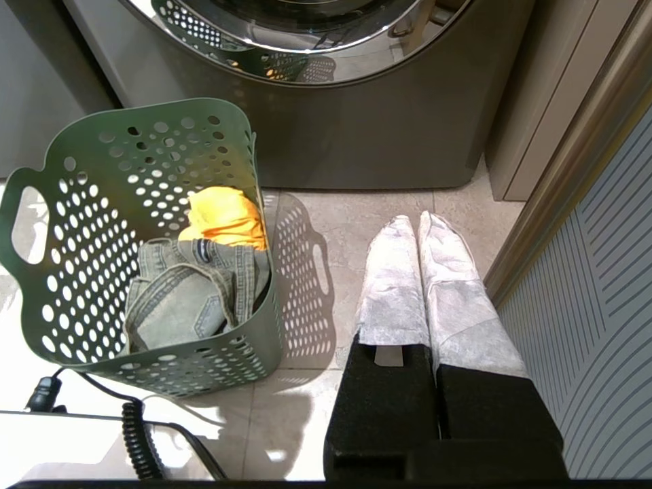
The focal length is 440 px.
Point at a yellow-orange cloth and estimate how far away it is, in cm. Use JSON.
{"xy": [225, 219], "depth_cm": 75.1}
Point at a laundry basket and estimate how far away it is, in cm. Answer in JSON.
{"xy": [134, 157], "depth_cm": 69.5}
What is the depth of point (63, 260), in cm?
56.5
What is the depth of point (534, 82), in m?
0.722
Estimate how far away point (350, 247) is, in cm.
88.4
